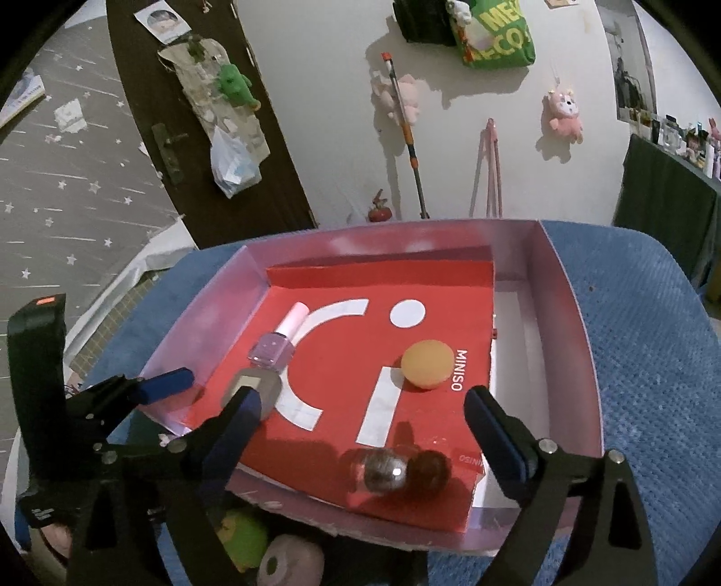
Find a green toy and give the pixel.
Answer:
(239,537)

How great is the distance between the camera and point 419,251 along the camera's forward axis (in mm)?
250

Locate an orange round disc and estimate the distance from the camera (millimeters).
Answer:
(426, 363), 187 millimeters

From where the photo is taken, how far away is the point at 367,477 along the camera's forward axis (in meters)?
0.138

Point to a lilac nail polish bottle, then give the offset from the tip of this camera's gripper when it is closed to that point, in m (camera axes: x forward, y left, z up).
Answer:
(275, 347), offset (0.108, 0.077, 0.006)

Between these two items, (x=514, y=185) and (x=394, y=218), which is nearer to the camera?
(x=514, y=185)

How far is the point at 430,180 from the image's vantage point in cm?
125.7

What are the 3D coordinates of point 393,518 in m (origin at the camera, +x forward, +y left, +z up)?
(0.129, -0.019, -0.121)

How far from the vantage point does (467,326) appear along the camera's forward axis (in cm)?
21.6

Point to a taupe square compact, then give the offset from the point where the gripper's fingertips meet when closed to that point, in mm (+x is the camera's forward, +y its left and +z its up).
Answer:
(266,386), offset (80, 77, -23)

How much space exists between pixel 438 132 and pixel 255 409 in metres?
1.358

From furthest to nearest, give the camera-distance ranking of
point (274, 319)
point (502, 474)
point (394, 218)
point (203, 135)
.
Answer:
point (394, 218) → point (203, 135) → point (274, 319) → point (502, 474)

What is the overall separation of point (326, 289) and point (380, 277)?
6.5cm

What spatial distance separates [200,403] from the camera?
23.1cm

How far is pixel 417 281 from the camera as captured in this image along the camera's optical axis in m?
0.263

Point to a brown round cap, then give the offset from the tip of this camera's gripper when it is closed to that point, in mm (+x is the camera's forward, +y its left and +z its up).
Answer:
(431, 472), offset (0, -37, -50)

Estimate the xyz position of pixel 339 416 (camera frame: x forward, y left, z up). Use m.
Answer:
(0.196, 0.016, -0.077)

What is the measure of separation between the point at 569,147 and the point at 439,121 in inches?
25.62

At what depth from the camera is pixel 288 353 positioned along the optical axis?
24.4 cm

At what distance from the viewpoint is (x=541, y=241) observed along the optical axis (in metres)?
0.180

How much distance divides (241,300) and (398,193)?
1285 millimetres

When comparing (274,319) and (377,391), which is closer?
(377,391)

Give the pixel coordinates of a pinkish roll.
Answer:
[291,564]
